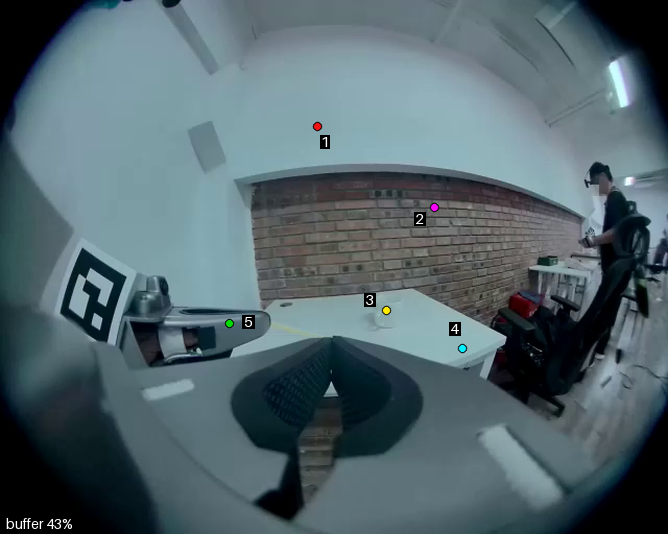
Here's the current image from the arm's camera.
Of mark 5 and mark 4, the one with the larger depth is mark 4.
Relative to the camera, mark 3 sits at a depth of 46 cm.
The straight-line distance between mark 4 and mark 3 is 24 cm.
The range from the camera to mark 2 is 84 cm.
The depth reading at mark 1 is 65 cm.
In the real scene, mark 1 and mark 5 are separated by 92 cm, point to point.
